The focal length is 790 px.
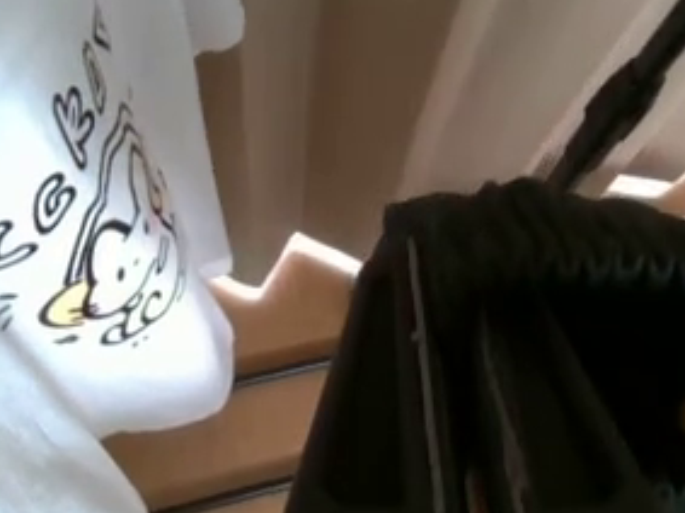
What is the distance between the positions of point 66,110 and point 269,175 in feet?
1.932

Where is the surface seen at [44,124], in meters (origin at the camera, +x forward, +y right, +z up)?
(0.358, -0.132, 0.058)

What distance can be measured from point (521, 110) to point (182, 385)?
0.535m

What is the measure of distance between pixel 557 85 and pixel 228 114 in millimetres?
406

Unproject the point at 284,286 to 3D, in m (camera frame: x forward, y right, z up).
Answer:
(1.262, -0.093, -0.049)

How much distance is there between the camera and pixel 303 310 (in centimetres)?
124.5

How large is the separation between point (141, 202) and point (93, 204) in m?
0.062

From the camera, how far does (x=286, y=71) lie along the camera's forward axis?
799 mm

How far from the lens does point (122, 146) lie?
17.21 inches

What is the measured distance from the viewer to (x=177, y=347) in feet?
2.144

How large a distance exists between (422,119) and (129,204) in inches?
21.49

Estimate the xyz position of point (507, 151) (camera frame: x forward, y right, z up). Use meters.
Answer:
(1.064, 0.221, 0.141)

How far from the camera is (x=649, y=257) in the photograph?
0.378 feet

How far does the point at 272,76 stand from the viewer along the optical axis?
2.589 feet

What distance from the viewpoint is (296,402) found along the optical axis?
1177mm

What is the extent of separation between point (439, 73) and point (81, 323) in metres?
0.514

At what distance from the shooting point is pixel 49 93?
354 mm

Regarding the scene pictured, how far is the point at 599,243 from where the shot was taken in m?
0.117
